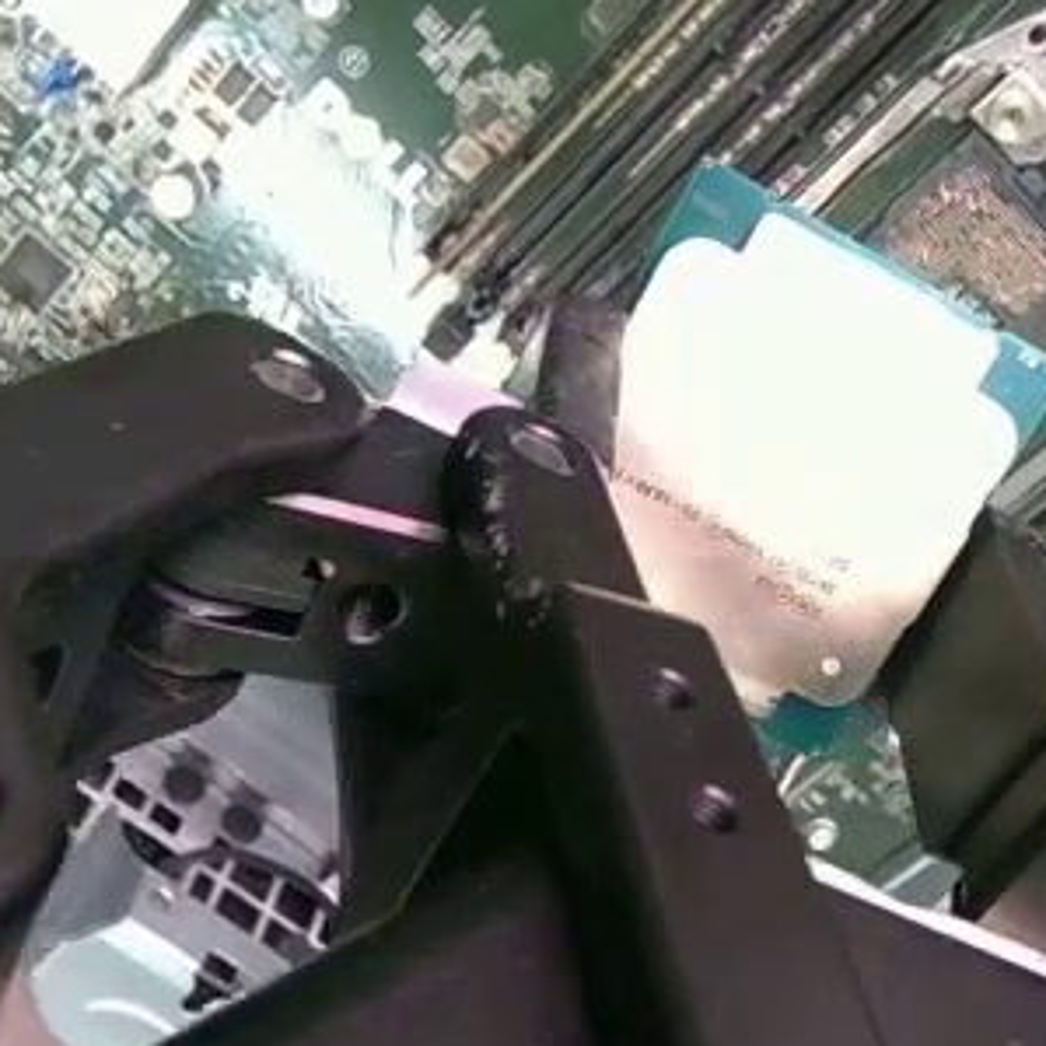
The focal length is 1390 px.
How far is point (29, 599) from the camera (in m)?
0.075
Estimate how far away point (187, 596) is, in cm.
10.0
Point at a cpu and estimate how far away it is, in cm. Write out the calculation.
Position in the image: (816, 470)
Opposite edges: (621, 359), (953, 560)
Span in the image = sqrt((953 - 621)^2 + (560 - 359)^2) = 388 px
Actual span: about 4.1 cm
Distance from the camera = focal length * actual span / span in the image = 1390 * 4.1 / 388 = 14.7 cm
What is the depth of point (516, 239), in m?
0.256
